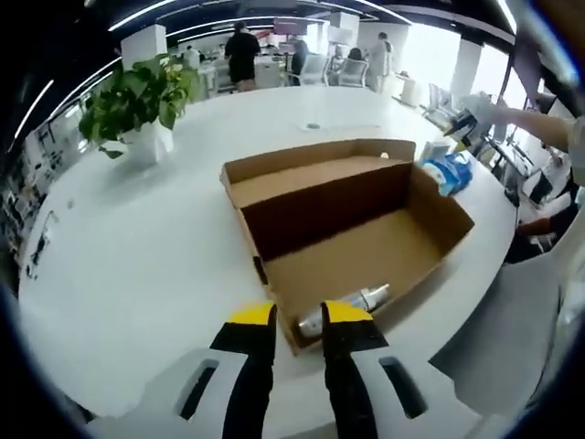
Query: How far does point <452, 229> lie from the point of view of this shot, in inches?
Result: Around 9.3 inches.
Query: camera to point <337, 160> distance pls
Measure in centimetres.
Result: About 38.8 centimetres.
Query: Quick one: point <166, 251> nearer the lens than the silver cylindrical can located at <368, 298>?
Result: Nope
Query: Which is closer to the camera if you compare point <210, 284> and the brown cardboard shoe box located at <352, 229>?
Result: Point <210, 284> is closer to the camera.
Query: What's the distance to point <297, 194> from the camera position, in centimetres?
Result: Roughly 22.3 centimetres.
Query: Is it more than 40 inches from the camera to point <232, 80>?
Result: Yep
